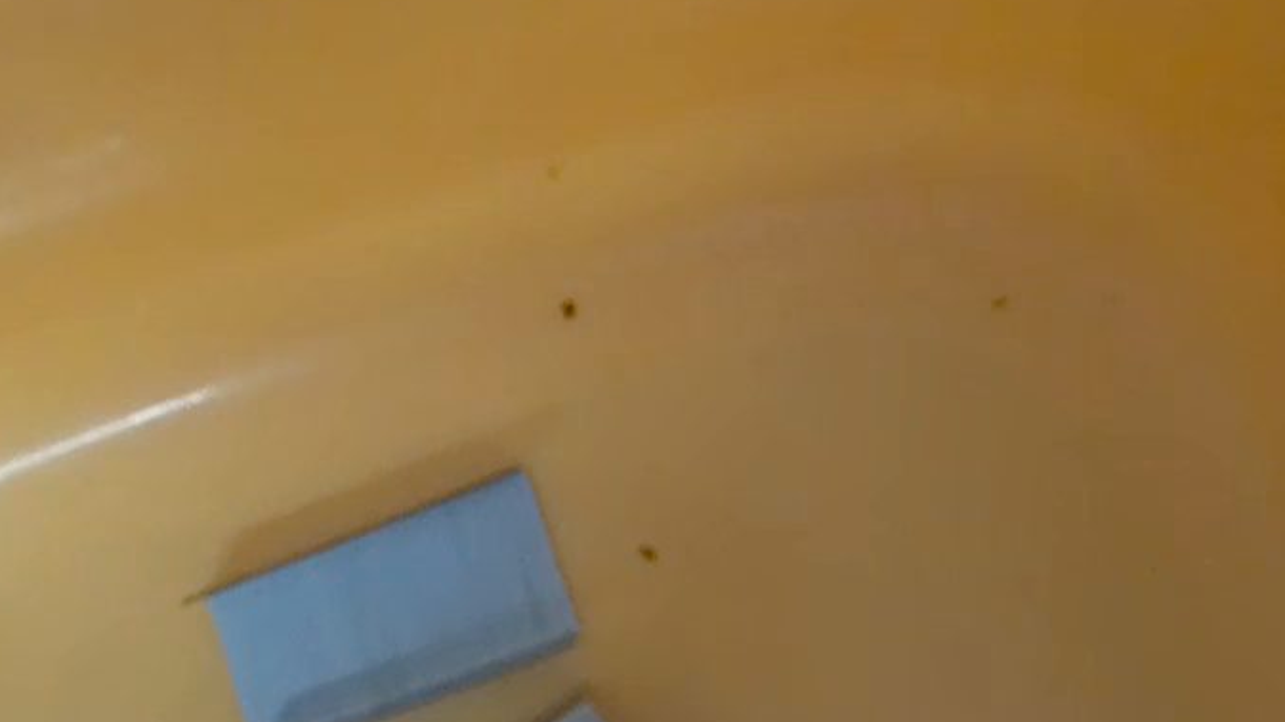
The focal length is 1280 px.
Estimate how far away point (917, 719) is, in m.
0.093
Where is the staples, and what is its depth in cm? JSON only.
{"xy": [394, 619], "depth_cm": 9.6}
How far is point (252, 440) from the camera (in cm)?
9.8
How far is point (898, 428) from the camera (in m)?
0.092
